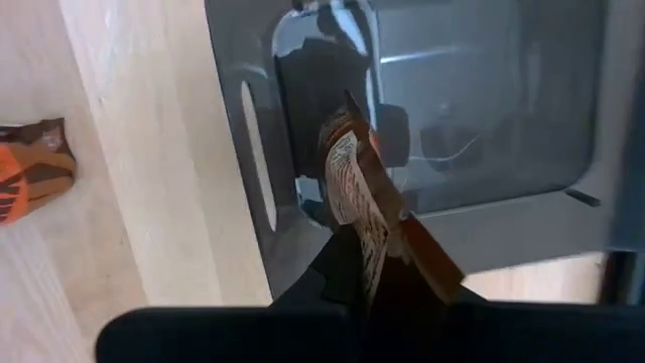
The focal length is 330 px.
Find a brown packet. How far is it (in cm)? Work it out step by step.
Position in the image: (36, 159)
Edges: (37, 123), (37, 208)
Apparent size = 208 - 123 = 85 px
Physical size ~ 4.2 cm
Depth = focal length * physical size / apparent size = 330 * 4.2 / 85 = 16.3 cm
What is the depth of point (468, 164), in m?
0.189
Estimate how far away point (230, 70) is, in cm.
16.7
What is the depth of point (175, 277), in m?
0.200
